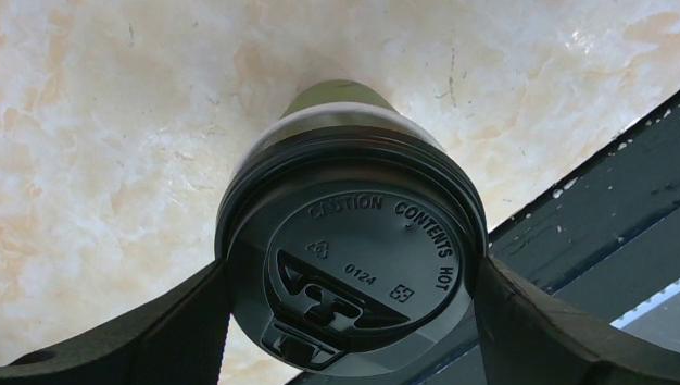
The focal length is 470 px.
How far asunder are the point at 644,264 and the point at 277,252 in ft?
0.940

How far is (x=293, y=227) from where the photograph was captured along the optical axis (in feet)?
0.439

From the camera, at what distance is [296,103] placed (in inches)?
10.05

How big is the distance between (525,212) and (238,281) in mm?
217

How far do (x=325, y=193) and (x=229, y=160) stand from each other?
0.164m

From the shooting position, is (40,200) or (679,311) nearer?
(40,200)

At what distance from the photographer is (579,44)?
254 millimetres

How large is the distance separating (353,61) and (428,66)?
4.1 centimetres

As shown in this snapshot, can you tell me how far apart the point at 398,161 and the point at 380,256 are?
29 millimetres

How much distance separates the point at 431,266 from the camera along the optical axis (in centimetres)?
14.2

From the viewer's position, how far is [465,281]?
0.145 meters

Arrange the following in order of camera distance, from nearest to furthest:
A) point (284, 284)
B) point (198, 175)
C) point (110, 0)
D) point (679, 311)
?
point (284, 284), point (110, 0), point (198, 175), point (679, 311)

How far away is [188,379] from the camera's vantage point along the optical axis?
103mm

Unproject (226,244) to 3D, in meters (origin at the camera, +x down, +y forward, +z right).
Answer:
(0.015, 0.141, -0.034)

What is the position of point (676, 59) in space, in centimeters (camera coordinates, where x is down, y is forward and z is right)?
(-7.5, 25.9, 18.9)

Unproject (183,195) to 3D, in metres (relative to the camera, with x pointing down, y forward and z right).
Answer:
(0.002, 0.288, -0.095)

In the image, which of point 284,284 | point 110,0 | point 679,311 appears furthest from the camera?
point 679,311

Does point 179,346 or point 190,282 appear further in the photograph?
point 190,282

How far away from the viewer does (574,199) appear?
0.293 meters

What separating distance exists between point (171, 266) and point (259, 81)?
0.138 m

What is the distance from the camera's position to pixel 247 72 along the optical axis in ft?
0.846

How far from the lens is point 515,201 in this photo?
29.5 centimetres

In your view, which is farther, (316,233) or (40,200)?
(40,200)
